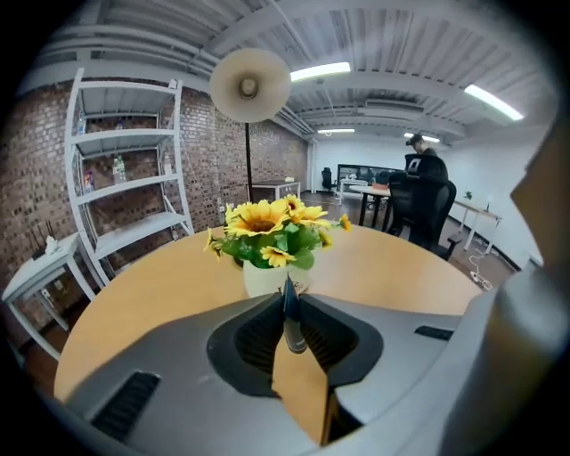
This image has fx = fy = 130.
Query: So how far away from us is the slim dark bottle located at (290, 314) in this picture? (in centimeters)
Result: 9.8cm
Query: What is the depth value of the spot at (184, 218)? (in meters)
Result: 1.185m
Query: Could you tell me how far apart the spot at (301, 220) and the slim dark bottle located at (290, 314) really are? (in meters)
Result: 0.119m
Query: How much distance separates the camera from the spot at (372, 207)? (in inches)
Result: 151.5in
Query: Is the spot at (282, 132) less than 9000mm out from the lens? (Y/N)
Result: Y
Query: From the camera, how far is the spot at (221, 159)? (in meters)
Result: 2.079m
